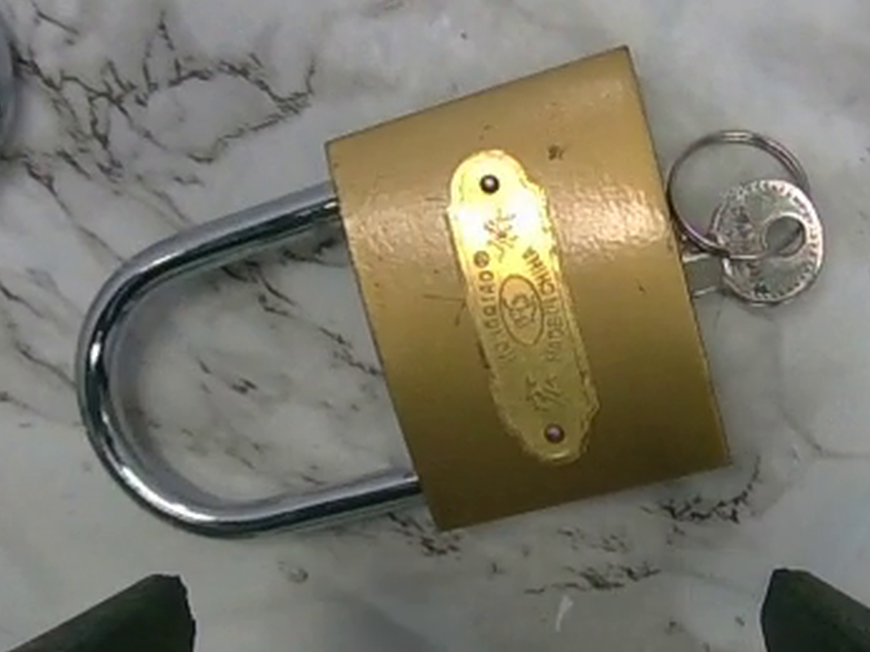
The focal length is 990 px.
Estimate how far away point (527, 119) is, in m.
0.149
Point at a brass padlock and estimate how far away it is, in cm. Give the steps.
Pixel: (505, 216)
Edges: (336, 141), (429, 510)
Size in the image = √((429 - 336)² + (510 - 141)²) = 381 px
Real size ≈ 6.1 cm
Distance = focal length × real size / size in the image = 990 × 6.1 / 381 = 15.9 cm
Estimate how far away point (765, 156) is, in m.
0.160
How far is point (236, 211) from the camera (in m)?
0.174
